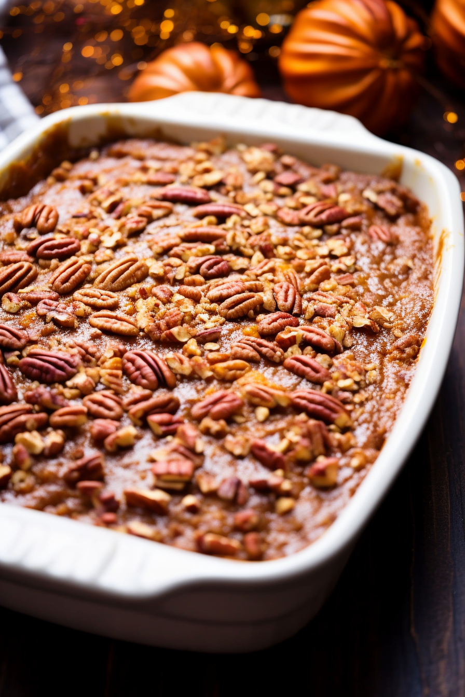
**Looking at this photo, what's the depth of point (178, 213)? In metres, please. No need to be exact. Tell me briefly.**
Somewhere near 0.54 m.

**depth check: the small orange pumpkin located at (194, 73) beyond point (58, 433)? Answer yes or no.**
Yes

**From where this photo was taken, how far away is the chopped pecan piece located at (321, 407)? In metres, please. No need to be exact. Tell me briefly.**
It's roughly 0.44 m from the lens.

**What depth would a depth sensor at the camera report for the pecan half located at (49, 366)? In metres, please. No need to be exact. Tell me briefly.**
Looks like 0.45 m.

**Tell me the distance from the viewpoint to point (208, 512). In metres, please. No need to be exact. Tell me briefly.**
0.41 m from the camera.

